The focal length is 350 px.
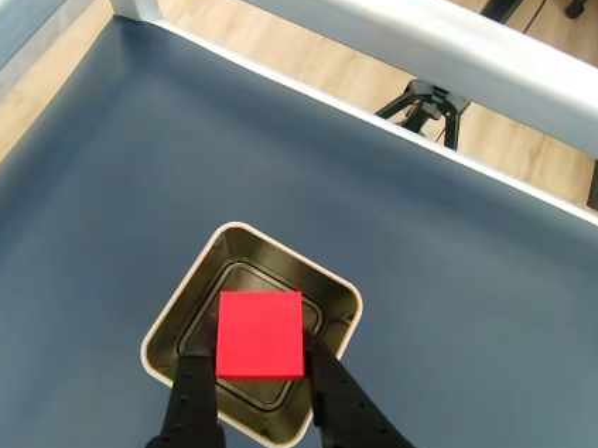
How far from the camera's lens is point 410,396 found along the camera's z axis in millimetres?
231

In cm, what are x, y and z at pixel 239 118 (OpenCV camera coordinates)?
(-4.9, -8.4, 28.7)

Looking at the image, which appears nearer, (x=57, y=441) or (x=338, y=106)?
(x=57, y=441)

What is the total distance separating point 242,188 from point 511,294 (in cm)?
21.4

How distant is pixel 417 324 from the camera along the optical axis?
250mm

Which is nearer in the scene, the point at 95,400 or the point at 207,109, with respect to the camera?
the point at 95,400

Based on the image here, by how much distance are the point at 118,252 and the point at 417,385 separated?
8.96 inches

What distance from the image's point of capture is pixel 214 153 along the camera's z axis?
0.898 feet

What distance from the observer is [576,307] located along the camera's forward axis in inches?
10.50

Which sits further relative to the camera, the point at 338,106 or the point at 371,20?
the point at 338,106

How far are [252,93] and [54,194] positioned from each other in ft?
0.564

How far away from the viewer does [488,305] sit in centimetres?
26.0

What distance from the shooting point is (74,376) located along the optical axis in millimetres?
207

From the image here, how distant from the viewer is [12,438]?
0.189 m

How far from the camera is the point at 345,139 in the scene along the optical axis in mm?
291

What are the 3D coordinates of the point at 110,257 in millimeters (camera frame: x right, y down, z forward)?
(-134, 25, 236)

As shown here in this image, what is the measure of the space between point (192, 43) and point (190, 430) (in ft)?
1.020
